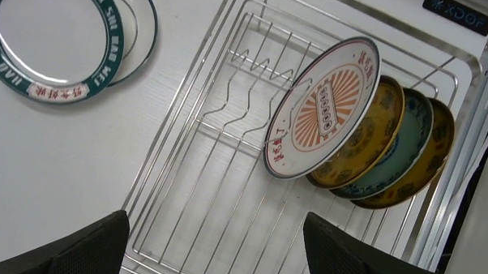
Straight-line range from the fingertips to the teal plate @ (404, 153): 284 mm.
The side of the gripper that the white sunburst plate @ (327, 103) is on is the right.
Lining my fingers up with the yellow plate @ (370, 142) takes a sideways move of 164 mm right.
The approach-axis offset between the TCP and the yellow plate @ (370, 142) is 180 mm.
